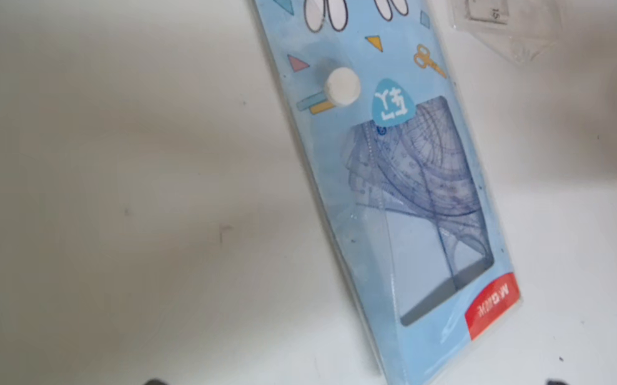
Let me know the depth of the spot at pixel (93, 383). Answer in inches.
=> 5.0 inches
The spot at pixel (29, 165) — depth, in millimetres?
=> 125 millimetres
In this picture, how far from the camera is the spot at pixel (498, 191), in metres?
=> 0.191 metres
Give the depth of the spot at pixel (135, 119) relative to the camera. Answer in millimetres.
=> 135 millimetres
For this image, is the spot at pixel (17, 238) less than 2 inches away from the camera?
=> No
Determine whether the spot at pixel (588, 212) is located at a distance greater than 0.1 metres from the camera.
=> Yes
